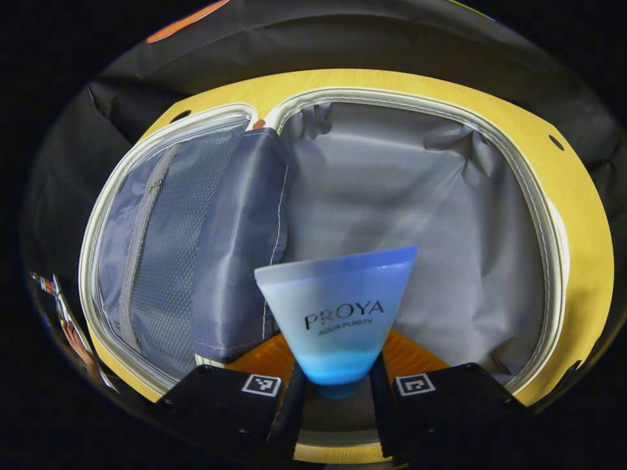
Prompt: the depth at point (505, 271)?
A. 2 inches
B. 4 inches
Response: B.

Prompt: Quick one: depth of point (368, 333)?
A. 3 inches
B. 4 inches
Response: A.

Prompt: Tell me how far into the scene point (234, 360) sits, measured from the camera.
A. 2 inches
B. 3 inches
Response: B.

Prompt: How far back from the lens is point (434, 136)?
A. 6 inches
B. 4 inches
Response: A.

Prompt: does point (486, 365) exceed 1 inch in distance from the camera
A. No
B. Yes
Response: B.

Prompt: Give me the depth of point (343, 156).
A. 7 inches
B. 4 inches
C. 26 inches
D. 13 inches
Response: A.

